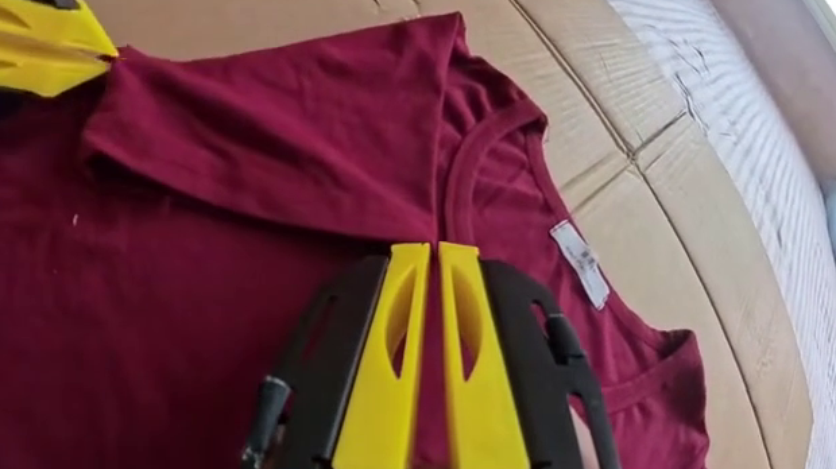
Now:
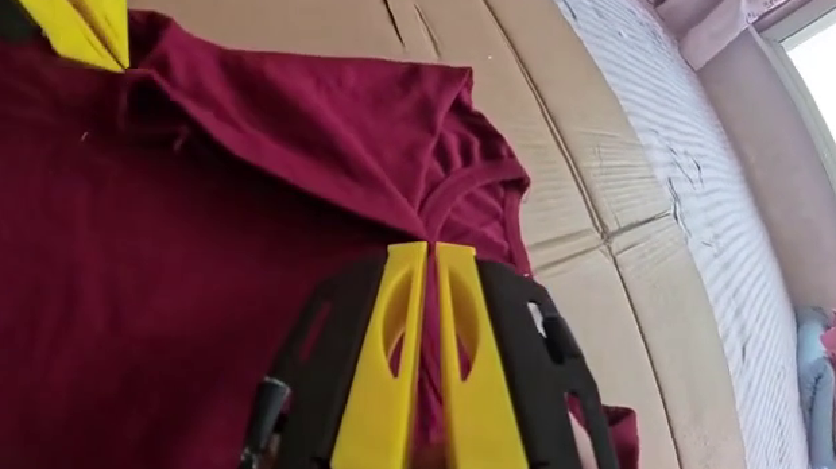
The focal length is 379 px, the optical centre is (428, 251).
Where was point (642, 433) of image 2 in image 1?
[702, 349]
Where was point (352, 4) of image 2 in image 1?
out of view
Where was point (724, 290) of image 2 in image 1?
[751, 178]
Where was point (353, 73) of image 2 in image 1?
[336, 50]
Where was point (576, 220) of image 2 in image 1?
[599, 145]
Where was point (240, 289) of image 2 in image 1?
[288, 325]
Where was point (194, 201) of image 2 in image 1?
[212, 248]
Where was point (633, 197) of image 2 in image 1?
[648, 104]
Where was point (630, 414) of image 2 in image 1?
[688, 334]
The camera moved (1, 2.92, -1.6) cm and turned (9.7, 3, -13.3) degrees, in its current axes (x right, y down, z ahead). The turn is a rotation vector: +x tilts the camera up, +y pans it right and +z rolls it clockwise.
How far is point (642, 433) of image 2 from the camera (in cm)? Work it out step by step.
In image 1: (702, 349)
Lens distortion: too large to triangulate
Depth ≈ 35.6 cm
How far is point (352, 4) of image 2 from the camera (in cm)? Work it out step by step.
In image 1: out of view, so can't triangulate
Depth ≈ 33.4 cm
